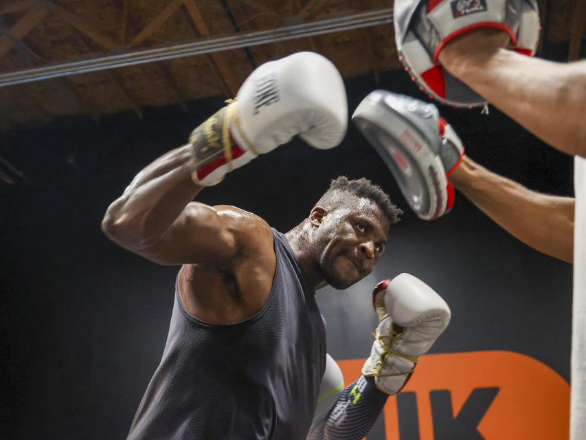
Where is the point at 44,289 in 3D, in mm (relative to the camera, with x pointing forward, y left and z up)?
(4580, 2032, -566)

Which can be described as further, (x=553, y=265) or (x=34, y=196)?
(x=34, y=196)

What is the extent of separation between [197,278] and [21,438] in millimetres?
3299

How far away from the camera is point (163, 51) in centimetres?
391

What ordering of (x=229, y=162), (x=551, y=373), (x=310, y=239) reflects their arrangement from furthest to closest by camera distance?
(x=551, y=373) → (x=310, y=239) → (x=229, y=162)

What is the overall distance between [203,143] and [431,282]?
2.86 meters

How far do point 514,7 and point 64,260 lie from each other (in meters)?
4.35

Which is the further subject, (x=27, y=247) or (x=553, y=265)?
(x=27, y=247)

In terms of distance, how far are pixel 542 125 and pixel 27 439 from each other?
4366 millimetres

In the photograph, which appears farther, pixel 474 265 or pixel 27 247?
pixel 27 247

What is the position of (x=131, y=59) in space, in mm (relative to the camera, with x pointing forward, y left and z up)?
(3947, 1137, 1130)

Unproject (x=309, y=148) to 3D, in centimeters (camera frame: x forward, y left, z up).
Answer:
(458, -13, 58)

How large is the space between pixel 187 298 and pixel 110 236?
403 mm

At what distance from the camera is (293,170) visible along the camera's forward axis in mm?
4516

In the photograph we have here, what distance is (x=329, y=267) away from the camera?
2159 mm

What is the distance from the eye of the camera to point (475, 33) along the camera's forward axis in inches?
38.1

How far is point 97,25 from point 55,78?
0.66m

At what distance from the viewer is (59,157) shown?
16.3 ft

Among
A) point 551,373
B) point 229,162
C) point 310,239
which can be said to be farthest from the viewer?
point 551,373

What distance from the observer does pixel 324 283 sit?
88.9 inches

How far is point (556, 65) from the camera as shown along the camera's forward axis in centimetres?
84

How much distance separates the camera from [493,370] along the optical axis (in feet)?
11.6

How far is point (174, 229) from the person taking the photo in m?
1.42
